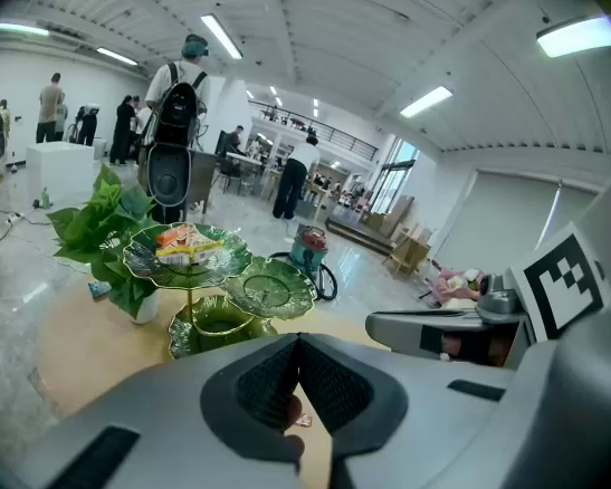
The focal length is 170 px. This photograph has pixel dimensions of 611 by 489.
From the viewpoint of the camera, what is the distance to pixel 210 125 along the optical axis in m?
3.290

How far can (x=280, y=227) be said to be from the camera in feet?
8.536

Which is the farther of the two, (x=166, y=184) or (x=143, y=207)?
(x=166, y=184)

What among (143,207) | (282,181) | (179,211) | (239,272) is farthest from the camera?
(282,181)

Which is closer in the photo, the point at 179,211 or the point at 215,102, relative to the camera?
the point at 179,211

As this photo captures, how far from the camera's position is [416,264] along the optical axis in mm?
2744

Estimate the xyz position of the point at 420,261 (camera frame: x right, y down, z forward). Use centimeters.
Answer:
(210.0, 30.6, 275.9)

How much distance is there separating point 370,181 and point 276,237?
4.449 meters

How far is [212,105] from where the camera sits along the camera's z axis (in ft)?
9.796

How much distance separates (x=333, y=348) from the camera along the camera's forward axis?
8.2 cm

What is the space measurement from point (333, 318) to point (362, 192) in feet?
18.016

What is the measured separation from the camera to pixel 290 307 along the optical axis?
0.311m

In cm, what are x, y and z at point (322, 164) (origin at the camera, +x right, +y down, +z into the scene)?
(56.6, -264.8, 530.0)

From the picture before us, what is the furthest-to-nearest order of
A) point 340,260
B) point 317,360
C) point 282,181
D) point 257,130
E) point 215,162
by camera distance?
point 257,130 → point 282,181 → point 340,260 → point 215,162 → point 317,360

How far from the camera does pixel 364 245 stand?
11.779 feet

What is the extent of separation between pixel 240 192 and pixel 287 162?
4.897ft

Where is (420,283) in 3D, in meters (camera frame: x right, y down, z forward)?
(2.095, 0.689, 2.714)

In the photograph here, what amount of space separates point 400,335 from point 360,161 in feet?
19.455

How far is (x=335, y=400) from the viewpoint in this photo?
0.065m

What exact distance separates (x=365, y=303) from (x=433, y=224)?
275.7 cm

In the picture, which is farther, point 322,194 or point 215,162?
point 322,194

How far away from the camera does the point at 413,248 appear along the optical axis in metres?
2.598

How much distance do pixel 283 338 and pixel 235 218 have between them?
2.382 m
